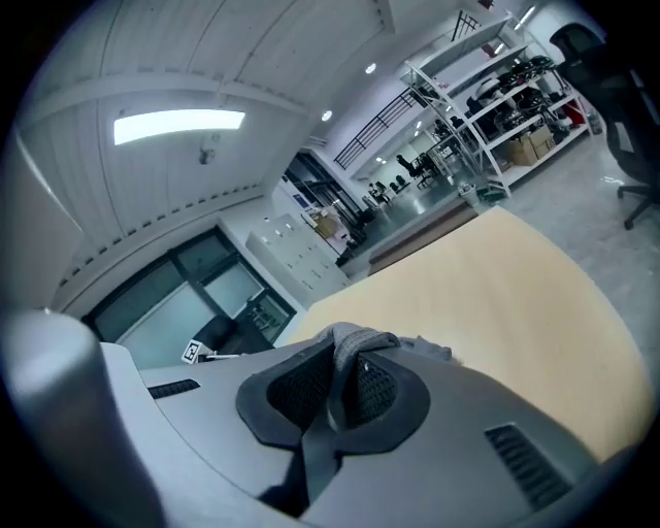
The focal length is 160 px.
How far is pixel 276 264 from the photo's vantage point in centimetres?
220.6

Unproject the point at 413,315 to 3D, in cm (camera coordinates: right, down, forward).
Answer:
(16.4, 11.1, 32.1)

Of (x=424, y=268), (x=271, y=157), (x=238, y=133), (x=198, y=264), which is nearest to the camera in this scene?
(x=424, y=268)

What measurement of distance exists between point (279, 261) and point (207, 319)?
4.578 ft

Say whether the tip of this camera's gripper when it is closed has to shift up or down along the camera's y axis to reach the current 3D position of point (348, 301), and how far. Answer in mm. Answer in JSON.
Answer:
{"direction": "down", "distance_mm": 97}

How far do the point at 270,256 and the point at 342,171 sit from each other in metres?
4.327

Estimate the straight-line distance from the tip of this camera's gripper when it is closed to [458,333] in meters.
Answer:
0.232

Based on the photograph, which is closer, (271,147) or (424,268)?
(424,268)

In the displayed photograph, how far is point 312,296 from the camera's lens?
2.275 meters

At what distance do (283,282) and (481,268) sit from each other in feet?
8.048

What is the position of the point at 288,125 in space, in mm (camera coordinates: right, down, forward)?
(-841, -2305, 1986)

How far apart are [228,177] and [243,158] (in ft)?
1.366

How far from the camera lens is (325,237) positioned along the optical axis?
3655mm

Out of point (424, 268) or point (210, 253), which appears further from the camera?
point (210, 253)

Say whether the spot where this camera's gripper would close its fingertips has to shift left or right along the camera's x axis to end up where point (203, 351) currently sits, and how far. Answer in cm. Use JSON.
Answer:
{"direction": "left", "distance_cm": 35.4}

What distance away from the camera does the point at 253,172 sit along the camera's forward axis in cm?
245.0

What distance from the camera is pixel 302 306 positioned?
254.7 cm

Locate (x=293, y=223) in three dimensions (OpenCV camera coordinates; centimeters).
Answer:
(-82.0, -75.0, 266.7)

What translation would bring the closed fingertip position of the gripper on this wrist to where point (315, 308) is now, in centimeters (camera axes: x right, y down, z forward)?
(-13.2, 19.7, 76.0)

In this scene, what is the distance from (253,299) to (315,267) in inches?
46.16

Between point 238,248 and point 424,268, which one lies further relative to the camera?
point 238,248

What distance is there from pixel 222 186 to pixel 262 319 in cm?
236.9

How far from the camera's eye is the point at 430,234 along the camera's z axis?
1.929 metres

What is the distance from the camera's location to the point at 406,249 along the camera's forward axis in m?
2.170

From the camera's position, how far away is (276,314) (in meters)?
2.692

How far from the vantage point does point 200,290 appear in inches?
71.25

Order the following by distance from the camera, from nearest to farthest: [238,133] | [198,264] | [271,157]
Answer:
[238,133], [198,264], [271,157]
